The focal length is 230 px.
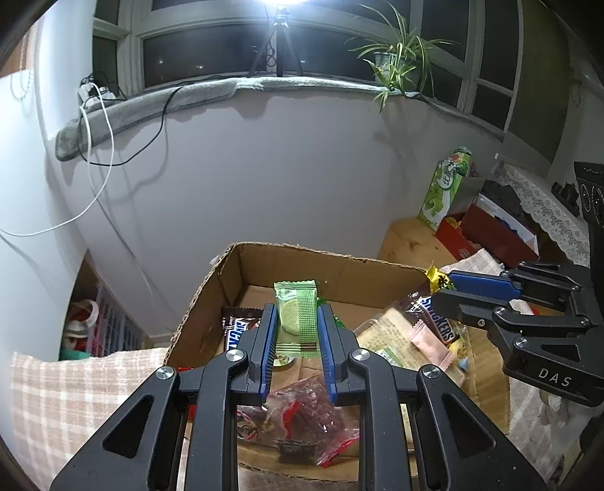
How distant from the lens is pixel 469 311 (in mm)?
102

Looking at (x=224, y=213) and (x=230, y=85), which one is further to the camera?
(x=224, y=213)

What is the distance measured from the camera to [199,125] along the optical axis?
1.237 feet

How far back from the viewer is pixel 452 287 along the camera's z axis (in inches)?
5.35

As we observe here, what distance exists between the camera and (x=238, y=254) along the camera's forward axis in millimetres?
210

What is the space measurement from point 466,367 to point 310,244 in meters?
0.577

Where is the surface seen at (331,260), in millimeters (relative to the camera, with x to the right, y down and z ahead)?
(30, 9, 204)

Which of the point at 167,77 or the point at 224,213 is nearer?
the point at 224,213

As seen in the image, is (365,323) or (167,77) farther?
(167,77)

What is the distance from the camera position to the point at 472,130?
58.5cm

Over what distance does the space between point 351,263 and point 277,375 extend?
0.116 meters

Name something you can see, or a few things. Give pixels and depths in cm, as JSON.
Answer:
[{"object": "box", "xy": [325, 261], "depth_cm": 20.6}, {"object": "green packet", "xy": [296, 321], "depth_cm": 11.8}]

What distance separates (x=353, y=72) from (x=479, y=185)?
0.923 meters

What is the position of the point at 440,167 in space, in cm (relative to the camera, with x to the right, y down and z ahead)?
(48.2, -28.2, 63.9)

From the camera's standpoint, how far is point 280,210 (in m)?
0.580

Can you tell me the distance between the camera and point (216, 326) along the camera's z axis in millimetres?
189

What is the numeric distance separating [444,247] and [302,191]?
52.6 centimetres

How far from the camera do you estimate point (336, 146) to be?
20.03 inches
